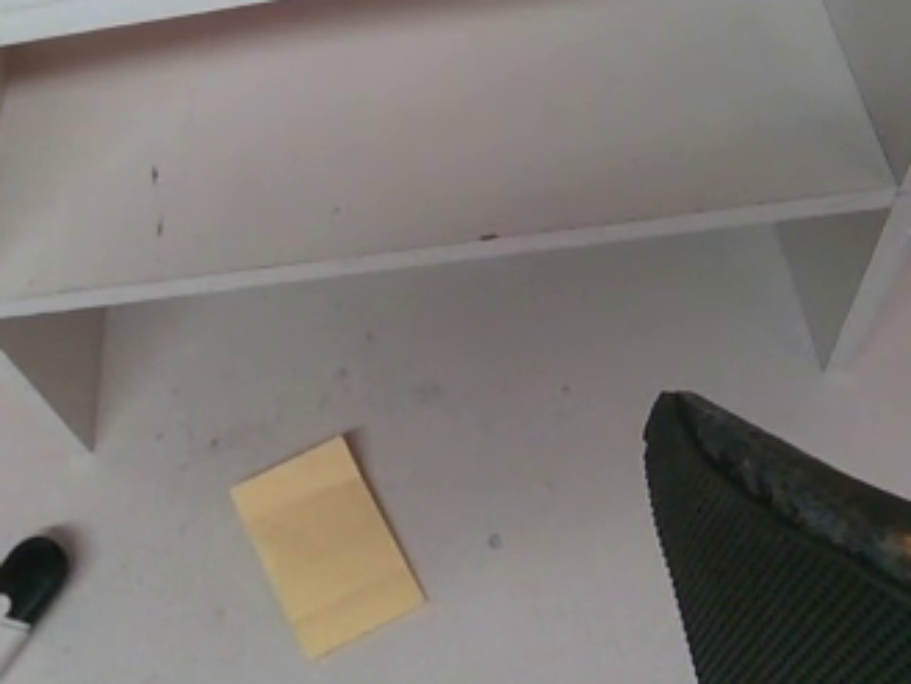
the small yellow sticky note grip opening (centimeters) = 5.0
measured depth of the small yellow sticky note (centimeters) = 43.0
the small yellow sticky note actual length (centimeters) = 7.5
